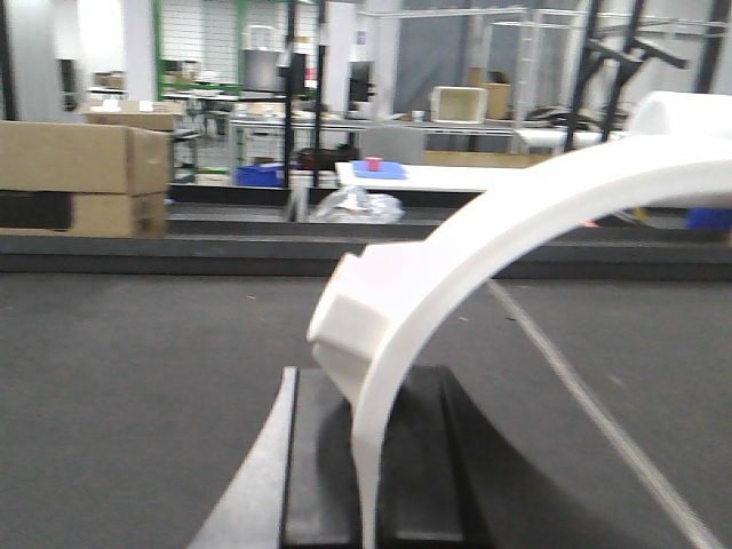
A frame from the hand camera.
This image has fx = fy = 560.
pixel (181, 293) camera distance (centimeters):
104.6
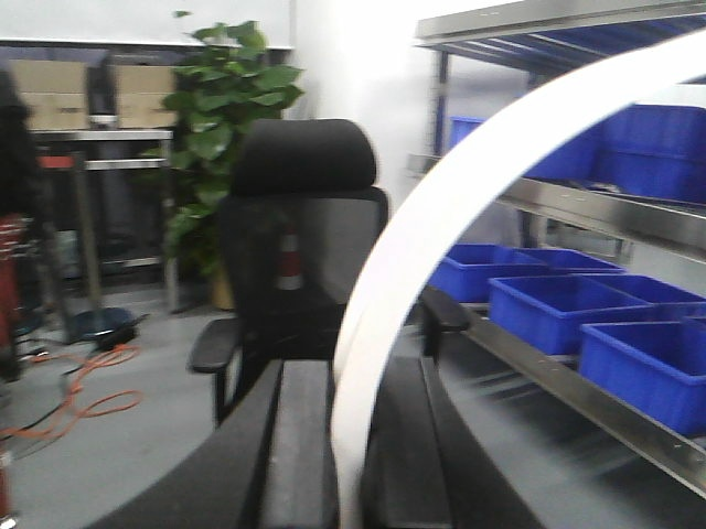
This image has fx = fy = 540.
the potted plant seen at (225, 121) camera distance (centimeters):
256.0
